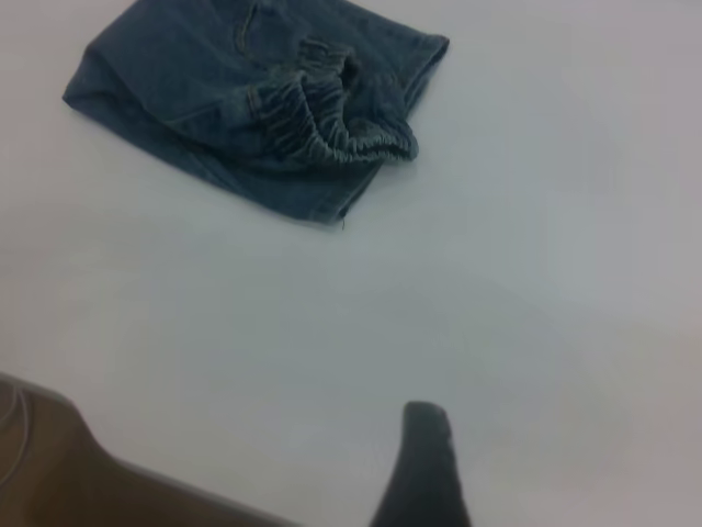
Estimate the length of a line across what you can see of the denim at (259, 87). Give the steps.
True size ≈ 27.7 cm
Opposite edges: (103, 31), (415, 144)
Apparent size = √((415 - 103)² + (144 - 31)²) = 332 px
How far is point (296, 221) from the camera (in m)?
0.511
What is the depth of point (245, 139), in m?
0.504
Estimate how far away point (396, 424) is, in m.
0.426
